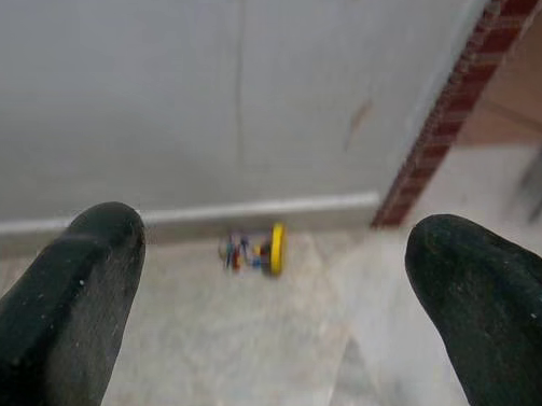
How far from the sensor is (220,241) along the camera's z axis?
0.863 meters

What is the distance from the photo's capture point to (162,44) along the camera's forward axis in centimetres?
50.9

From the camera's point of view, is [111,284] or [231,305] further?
[231,305]

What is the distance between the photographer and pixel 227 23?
1.651 ft

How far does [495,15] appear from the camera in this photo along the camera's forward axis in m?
0.520

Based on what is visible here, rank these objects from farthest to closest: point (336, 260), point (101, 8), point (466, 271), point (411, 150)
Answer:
point (336, 260), point (411, 150), point (101, 8), point (466, 271)

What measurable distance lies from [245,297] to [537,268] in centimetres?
76.0

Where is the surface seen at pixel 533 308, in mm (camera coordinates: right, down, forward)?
(39, 16, 67)

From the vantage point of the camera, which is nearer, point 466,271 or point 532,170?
point 466,271

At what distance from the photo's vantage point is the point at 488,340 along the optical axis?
76 millimetres

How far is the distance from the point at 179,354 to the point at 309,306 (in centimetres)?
24.7

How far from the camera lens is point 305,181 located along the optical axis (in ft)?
2.593

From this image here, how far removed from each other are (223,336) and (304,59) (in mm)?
481

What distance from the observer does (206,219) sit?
2.670 ft

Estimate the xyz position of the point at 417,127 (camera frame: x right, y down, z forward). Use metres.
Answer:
(0.229, -0.118, 0.697)

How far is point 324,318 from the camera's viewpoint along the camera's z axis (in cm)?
80.3

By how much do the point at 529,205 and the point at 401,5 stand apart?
25.65 inches

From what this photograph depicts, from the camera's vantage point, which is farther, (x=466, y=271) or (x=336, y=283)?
(x=336, y=283)

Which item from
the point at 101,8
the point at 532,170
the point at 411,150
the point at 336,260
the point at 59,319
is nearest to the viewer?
the point at 59,319

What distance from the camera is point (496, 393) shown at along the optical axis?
2.92 inches

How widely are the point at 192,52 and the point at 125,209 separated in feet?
1.544

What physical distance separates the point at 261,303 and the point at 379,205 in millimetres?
294

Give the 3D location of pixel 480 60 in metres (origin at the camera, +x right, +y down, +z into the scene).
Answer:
(0.269, -0.184, 0.574)
